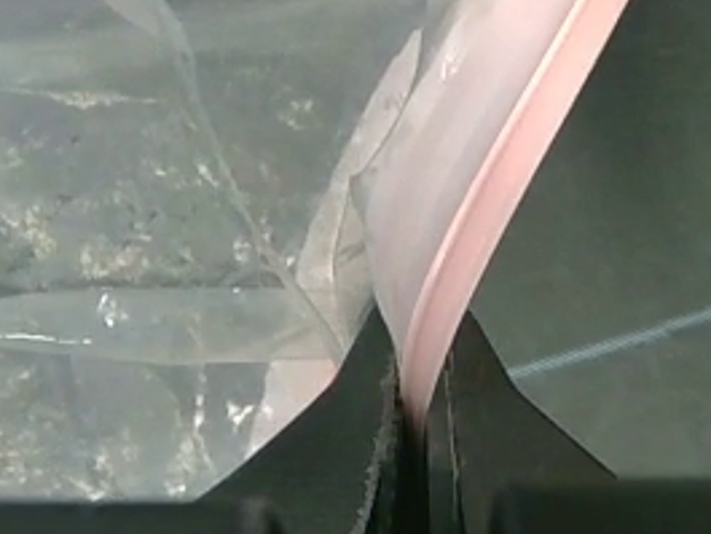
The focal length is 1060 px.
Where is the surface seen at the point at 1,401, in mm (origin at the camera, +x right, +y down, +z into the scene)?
(-85, 32, 265)

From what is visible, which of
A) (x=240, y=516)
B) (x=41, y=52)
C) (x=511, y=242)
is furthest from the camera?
(x=511, y=242)

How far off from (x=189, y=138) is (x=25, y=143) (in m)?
0.038

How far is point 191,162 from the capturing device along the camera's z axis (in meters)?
0.260

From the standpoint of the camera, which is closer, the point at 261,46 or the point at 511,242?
the point at 261,46

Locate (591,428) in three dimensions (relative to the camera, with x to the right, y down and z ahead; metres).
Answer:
(0.065, 0.044, 0.287)

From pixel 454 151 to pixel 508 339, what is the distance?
0.166 m

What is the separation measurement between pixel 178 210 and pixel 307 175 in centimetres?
3.2

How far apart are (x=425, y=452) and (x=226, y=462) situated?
0.183 meters

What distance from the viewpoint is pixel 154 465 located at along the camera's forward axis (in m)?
0.270

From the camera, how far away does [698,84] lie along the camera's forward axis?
27.7 cm

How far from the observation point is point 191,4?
257 mm

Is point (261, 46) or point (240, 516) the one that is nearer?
point (240, 516)

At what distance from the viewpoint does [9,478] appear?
0.269 meters

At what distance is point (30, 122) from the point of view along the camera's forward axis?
25.7cm

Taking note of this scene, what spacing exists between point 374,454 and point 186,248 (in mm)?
177

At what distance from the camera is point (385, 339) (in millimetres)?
127

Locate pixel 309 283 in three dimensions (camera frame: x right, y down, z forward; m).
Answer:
(-0.011, 0.004, 0.261)

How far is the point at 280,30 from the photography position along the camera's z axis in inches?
10.13

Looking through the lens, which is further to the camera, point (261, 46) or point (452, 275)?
point (261, 46)

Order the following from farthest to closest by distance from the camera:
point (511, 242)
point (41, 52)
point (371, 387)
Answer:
1. point (511, 242)
2. point (41, 52)
3. point (371, 387)

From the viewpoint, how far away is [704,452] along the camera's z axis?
11.49 inches

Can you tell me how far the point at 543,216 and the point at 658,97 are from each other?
0.147 feet
